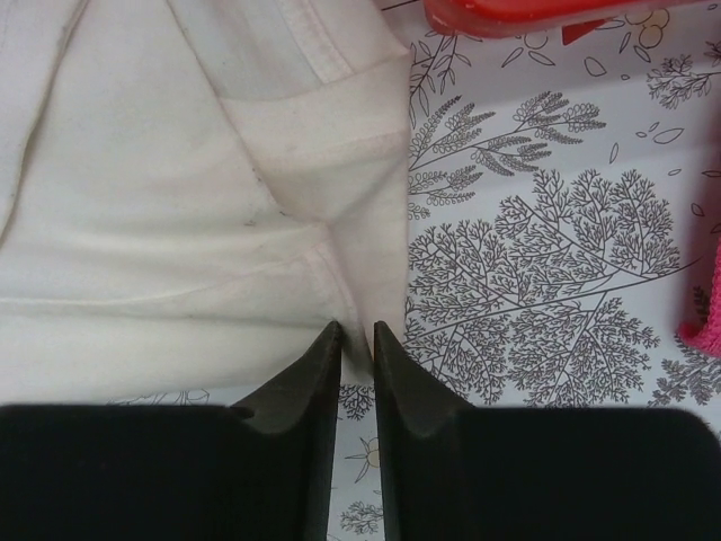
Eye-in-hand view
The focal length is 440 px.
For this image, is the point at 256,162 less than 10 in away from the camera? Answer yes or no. yes
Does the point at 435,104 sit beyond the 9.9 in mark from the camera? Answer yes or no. no
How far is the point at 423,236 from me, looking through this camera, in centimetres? ~16.9 cm
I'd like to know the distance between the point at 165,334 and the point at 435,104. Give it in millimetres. ~132 mm
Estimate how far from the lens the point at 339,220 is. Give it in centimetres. ~16.2 cm
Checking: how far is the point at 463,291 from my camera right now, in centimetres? ~17.5 cm
